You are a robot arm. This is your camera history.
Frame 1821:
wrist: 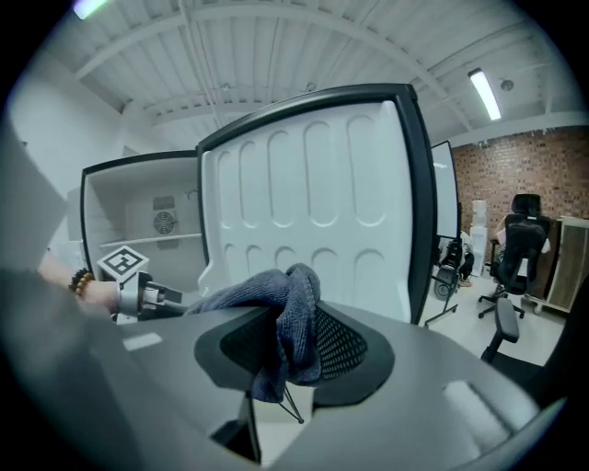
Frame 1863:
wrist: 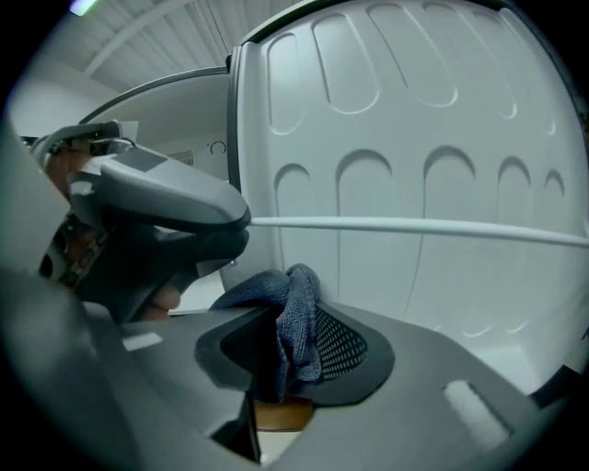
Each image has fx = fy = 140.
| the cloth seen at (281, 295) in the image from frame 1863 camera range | 7.2 centimetres |
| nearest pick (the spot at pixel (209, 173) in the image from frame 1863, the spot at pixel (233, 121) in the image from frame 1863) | The spot at pixel (233, 121) in the image from frame 1863 |
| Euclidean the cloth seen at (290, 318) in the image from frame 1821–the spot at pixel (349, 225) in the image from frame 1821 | 14.2 centimetres |
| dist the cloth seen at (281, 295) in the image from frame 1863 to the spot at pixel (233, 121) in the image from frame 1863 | 17.8 centimetres |
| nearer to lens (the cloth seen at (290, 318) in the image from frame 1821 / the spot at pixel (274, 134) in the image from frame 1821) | The cloth seen at (290, 318) in the image from frame 1821 |
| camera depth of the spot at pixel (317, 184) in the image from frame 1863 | 10.7 centimetres |
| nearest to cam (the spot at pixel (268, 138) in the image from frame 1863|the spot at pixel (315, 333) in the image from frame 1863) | The spot at pixel (315, 333) in the image from frame 1863 |
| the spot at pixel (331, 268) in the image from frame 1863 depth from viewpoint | 11.9 centimetres |
